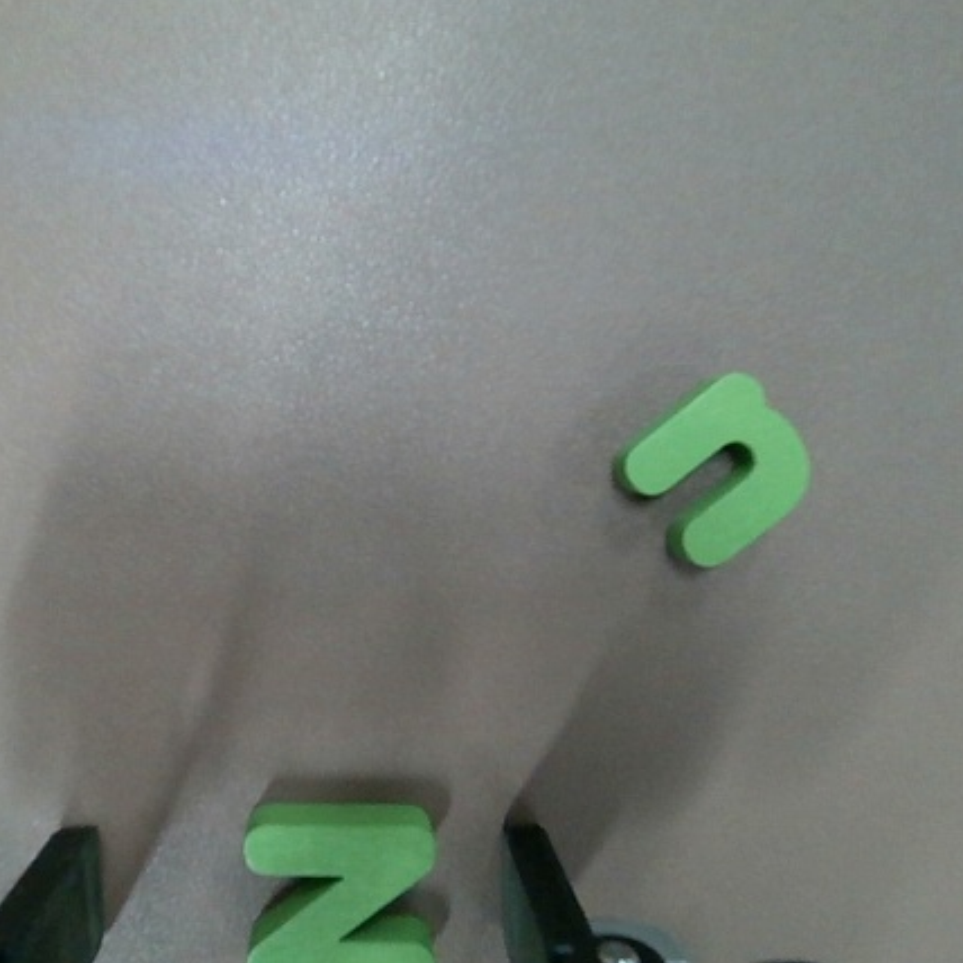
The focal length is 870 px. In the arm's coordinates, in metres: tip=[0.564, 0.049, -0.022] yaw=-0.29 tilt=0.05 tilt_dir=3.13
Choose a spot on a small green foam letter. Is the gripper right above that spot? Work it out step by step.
Small green foam letter: at (354, 856)
Going straight down, the gripper lands at: (298, 855)
Error right in the picture ~ 0.011 m
Error up in the picture ~ 0.011 m
Picture right, in the arm's axes = (cos(yaw), sin(yaw)) = (cos(-0.29), sin(-0.29)) = (0.958, -0.286)
Picture up, in the arm's axes = (-sin(yaw), cos(yaw)) = (0.286, 0.958)
Move = error right * picture right + error up * picture up = 0.011 * (0.958, -0.286) + 0.011 * (0.286, 0.958) = (0.014, 0.007) m
Target = tip + move = (0.564, 0.049) + (0.014, 0.007) = (0.578, 0.056) m
Length of the move = sqrt(0.014**2 + 0.007**2) = 0.016 m
Lined up (within 0.02 m)? 0.016 < 0.02, so yes
